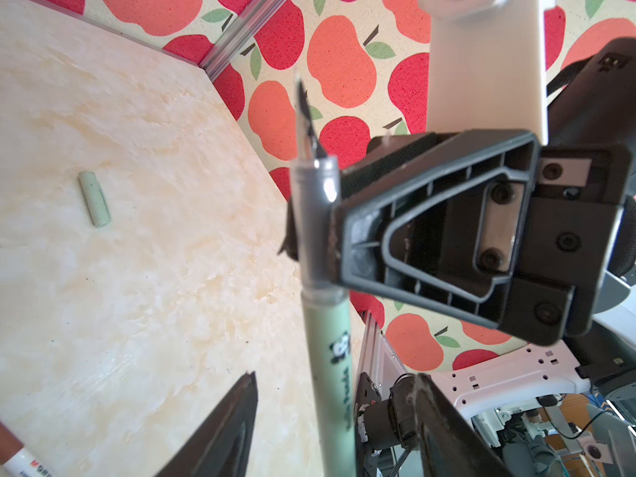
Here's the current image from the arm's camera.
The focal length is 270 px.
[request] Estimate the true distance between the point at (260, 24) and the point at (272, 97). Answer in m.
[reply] 0.148 meters
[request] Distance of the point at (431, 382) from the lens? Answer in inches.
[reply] 3.3 inches
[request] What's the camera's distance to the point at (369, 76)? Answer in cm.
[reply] 59.8 centimeters
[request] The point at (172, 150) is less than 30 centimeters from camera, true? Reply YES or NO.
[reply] NO
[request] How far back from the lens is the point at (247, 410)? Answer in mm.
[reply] 85 millimeters
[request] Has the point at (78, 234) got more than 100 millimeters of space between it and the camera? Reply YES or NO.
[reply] YES
